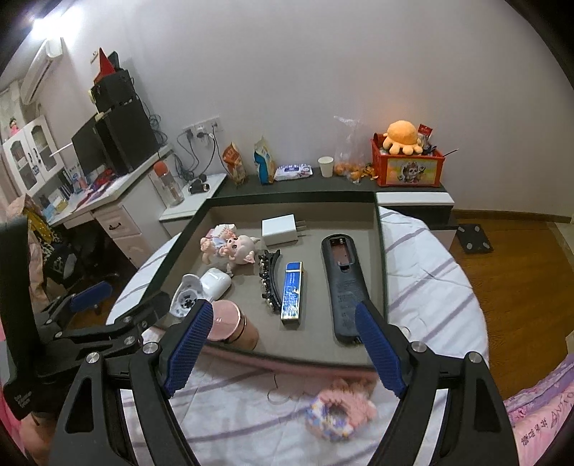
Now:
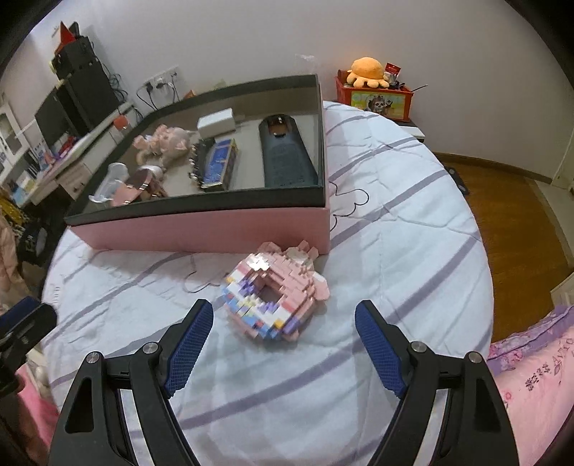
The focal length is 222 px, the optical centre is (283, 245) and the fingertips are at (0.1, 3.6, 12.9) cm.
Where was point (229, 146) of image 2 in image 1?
[299, 271]
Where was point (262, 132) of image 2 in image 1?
[325, 255]
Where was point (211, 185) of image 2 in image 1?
[288, 318]
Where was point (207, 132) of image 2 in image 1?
[271, 240]
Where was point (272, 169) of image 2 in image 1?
[340, 308]
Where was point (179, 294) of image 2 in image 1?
[264, 403]
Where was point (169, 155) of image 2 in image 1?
[236, 262]
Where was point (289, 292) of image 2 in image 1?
[353, 416]
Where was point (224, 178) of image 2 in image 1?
[299, 312]
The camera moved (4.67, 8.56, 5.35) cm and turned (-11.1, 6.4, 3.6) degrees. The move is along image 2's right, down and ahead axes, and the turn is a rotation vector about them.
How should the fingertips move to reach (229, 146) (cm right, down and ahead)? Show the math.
In image 1: (299, 271)
Lens distortion: too large to triangulate
Estimated depth: about 21.4 cm
Right of the camera: about -5.7 cm
Down from the camera: about -10.6 cm
From the fingertips = (right, down, depth) - fingertips = (-5.7, -10.6, 21.4) - (0.1, 3.6, 12.9) = (-5.8, -14.2, 8.5) cm
Would the fingertips close on that exact spot? no
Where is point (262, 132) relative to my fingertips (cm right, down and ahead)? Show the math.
In image 1: (325, 255)
Lens distortion: too large to triangulate
Estimated depth: about 22.9 cm
Right of the camera: about -2.4 cm
Down from the camera: about -13.0 cm
From the fingertips = (right, down, depth) - fingertips = (-2.4, -13.0, 22.9) - (0.1, 3.6, 12.9) = (-2.5, -16.6, 10.0) cm
Would the fingertips close on that exact spot? no
